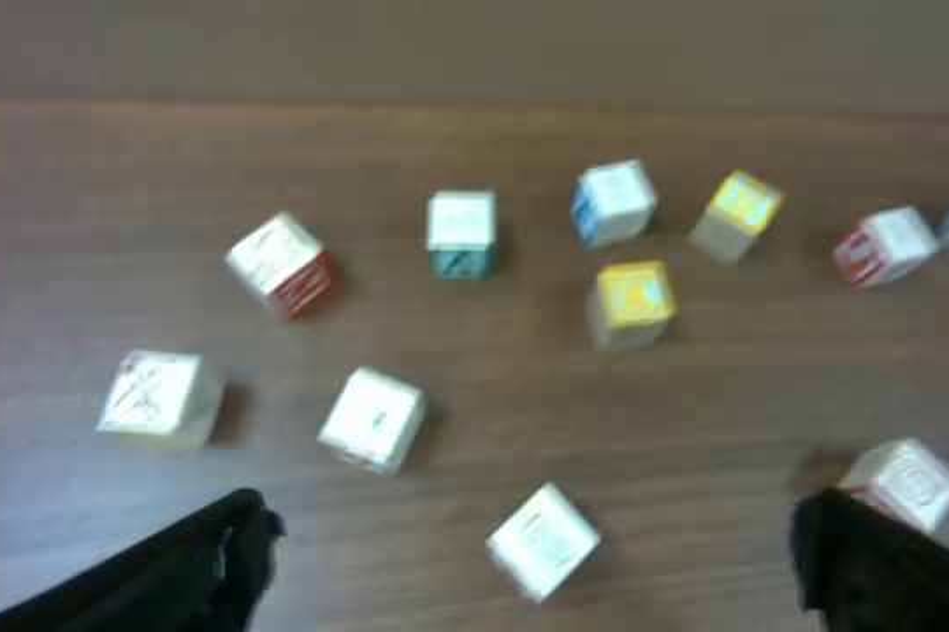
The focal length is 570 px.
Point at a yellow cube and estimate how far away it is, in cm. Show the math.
Pixel: (631, 301)
Opposite edges: (626, 264), (635, 346)
Apparent span = √((635 − 626)² + (346 − 264)²) = 82 px
Actual span ≈ 4.1 cm
Depth = focal length × actual span ÷ apparent span = 570 × 4.1 ÷ 82 = 28.5 cm
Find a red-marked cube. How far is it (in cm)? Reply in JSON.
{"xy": [282, 267], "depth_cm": 25.6}
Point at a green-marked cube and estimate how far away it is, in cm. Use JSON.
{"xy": [459, 232], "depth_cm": 27.5}
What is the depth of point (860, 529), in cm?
8.1
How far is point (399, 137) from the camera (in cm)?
33.4
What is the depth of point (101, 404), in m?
0.250
